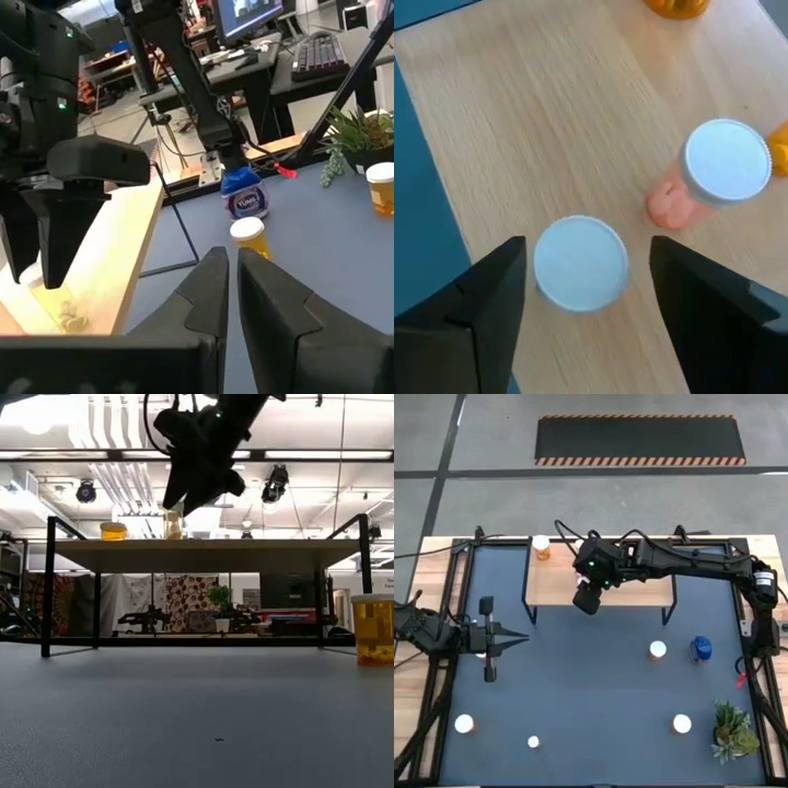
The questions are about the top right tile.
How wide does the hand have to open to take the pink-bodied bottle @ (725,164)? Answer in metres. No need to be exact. Something like 0.02 metres.
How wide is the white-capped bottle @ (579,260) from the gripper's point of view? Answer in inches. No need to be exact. It measures about 1 inch.
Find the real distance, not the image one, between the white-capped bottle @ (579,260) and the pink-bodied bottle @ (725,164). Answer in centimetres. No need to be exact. approx 5 centimetres
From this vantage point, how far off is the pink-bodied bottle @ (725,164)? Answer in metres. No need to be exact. The camera is 0.11 metres from the pink-bodied bottle @ (725,164).
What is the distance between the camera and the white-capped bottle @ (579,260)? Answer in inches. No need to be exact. I'd estimate 4 inches.
